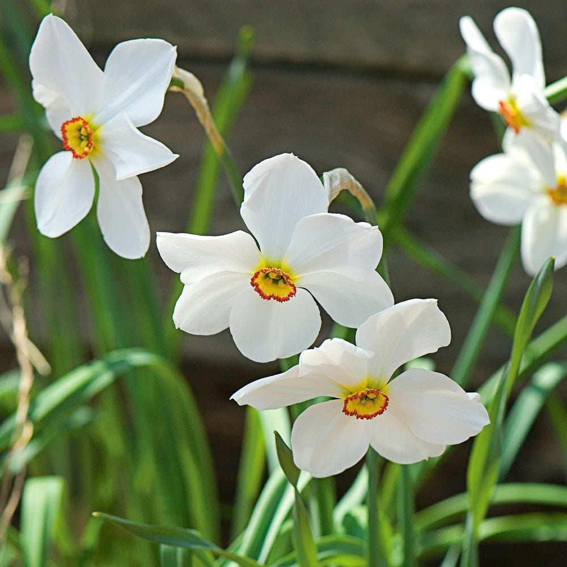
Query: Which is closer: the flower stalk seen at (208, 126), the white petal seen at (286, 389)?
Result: The white petal, it seems.
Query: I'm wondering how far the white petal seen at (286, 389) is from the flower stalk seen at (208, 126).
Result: Roughly 7.6cm.
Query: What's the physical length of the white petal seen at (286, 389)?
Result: It's about 2.4cm long.
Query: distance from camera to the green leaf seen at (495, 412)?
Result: The camera is 28.9cm from the green leaf seen at (495, 412).
